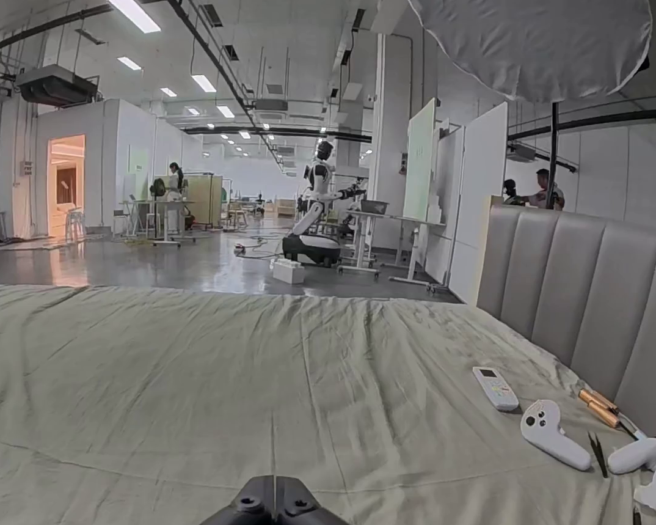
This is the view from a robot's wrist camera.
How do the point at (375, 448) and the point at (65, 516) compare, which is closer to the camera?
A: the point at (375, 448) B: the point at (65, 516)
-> B
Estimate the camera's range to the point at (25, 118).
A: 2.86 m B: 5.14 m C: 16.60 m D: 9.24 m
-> B
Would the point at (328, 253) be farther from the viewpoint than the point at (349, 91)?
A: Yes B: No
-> B
